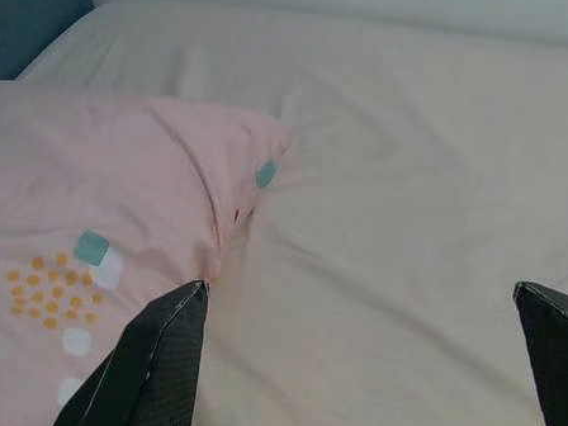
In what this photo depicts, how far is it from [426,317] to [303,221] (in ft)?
0.506

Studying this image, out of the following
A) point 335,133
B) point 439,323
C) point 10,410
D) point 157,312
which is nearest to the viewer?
point 157,312

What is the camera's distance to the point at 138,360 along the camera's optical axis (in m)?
0.080

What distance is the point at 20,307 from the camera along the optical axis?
322 mm

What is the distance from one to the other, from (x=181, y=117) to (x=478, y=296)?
1.004 ft

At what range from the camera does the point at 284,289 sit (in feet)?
1.491

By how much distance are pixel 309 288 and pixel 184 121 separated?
0.609ft

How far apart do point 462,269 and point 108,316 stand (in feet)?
0.987

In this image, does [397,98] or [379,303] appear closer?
[379,303]

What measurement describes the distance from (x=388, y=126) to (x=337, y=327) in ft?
0.962

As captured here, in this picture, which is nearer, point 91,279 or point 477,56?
point 91,279

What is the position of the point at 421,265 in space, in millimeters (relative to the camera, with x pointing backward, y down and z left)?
(-464, 48, -126)

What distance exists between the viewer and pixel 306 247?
0.485 m

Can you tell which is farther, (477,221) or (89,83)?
(89,83)

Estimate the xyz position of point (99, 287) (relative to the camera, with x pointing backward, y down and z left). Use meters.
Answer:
(-0.349, 0.049, 0.121)

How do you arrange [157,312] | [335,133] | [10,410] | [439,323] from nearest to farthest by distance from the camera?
[157,312] < [10,410] < [439,323] < [335,133]

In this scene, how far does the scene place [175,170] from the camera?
0.434 meters

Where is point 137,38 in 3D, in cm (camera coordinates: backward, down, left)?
(-79.4, -25.8, 21.7)

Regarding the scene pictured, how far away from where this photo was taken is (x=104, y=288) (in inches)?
13.77

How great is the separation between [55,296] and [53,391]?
6.2 cm

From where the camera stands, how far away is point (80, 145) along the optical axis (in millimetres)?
419

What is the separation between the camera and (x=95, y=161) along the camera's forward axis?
409 millimetres

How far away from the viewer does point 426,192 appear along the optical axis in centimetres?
53.7
